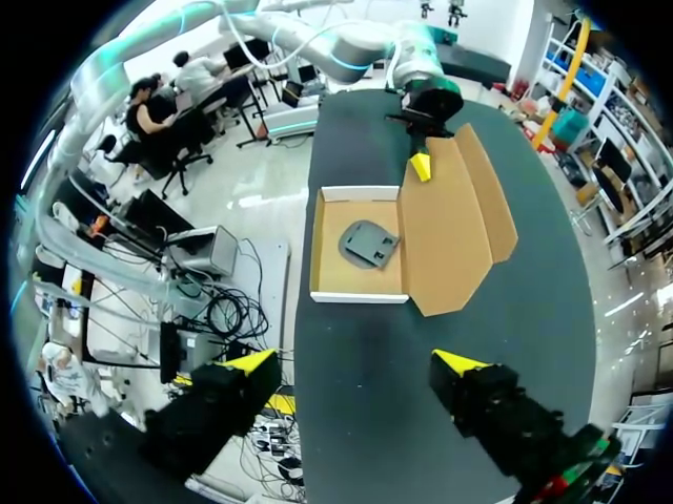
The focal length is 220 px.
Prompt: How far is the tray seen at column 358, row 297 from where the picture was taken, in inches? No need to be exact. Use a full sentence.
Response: The tray seen at column 358, row 297 has a depth from the camera of 12 inches.

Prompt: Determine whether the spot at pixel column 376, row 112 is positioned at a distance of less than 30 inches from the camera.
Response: yes

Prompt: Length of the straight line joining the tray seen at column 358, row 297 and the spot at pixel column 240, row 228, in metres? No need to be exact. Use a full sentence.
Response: The distance from the tray seen at column 358, row 297 to the spot at pixel column 240, row 228 is 1.29 metres.

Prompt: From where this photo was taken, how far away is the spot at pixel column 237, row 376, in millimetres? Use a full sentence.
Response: The camera is separated from the spot at pixel column 237, row 376 by 67 millimetres.

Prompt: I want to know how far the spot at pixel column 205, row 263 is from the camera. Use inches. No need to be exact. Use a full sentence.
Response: The depth of the spot at pixel column 205, row 263 is 36 inches.

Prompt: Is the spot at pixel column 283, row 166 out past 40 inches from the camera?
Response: yes

